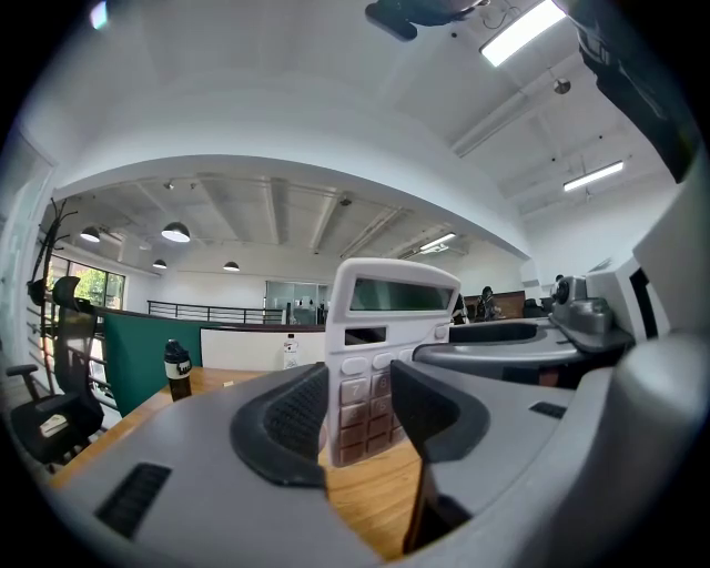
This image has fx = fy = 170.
depth of pixel (x=412, y=398) (m) ... 0.07
viewer distance to pixel (x=293, y=253) (m) ... 5.64
pixel (x=452, y=196) depth from viewpoint (m) ... 1.66
pixel (x=447, y=326) z-depth (m) ... 0.12
depth reading for pixel (x=340, y=210) (m) ... 3.86
pixel (x=447, y=326) ↔ pixel (x=452, y=196) distance (m) ... 2.13
